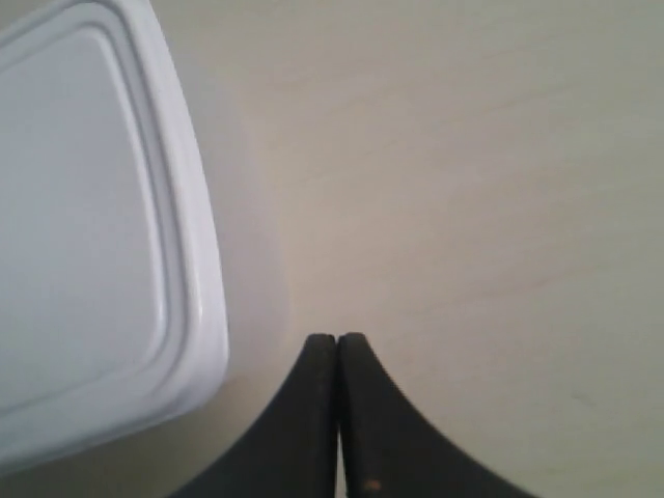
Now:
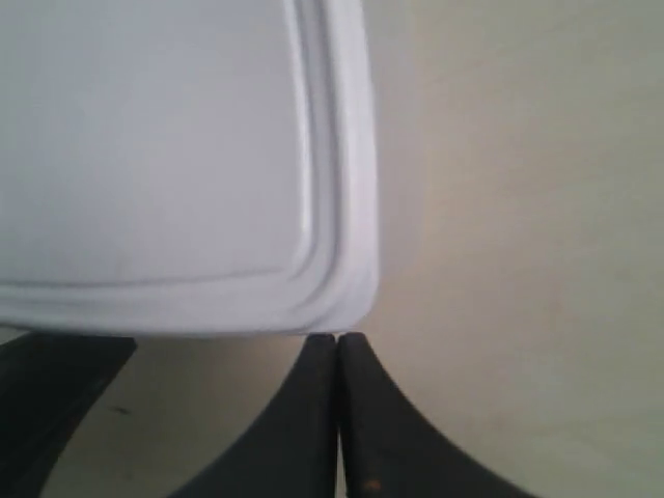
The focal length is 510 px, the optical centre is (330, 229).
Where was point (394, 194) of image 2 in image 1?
[248, 284]
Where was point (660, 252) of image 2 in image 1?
[452, 333]
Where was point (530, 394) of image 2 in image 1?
hidden
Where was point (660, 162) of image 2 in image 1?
[448, 258]
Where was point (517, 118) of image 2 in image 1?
[344, 220]
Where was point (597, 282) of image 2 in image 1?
[407, 360]
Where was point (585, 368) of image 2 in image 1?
hidden
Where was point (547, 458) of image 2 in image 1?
out of view
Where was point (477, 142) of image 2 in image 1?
[314, 239]
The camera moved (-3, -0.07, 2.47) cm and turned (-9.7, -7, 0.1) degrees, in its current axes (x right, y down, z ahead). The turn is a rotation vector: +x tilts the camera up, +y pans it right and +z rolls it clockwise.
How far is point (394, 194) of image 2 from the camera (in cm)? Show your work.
In image 1: (248, 284)
Lens distortion: small
With the camera's turn undone = (248, 284) rotated by (9.7, 7, -0.1) degrees = (311, 197)
Parallax in x = 311 - 394 = -83 px
Pixels from centre = 311 - 330 = -19 px
Depth = (focal length · move right - pixels from centre · move ahead) / parallax = (510 · (-3) - (-19) · 2.47) / (-83) = (-1530 - (-46.93)) / (-83) = -1483.07 / (-83) = 17.9 cm
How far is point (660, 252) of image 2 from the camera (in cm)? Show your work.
In image 1: (452, 333)
Lens distortion: small
With the camera's turn undone = (452, 333) rotated by (9.7, 7, -0.1) degrees = (517, 247)
Parallax in x = 517 - 660 = -143 px
Pixels from centre = 517 - 330 = 187 px
Depth = (focal length · move right - pixels from centre · move ahead) / parallax = (510 · (-3) - 187 · 2.47) / (-143) = (-1530 - 461.89) / (-143) = -1991.89 / (-143) = 13.9 cm
